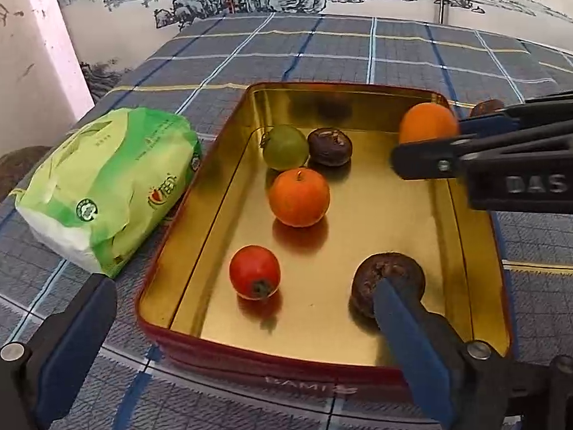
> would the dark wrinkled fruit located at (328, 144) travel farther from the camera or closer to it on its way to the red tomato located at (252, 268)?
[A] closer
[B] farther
A
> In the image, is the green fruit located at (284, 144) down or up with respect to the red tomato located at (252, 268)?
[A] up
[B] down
A
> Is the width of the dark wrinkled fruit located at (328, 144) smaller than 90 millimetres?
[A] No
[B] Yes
B
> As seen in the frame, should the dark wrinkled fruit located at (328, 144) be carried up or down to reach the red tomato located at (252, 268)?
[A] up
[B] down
B
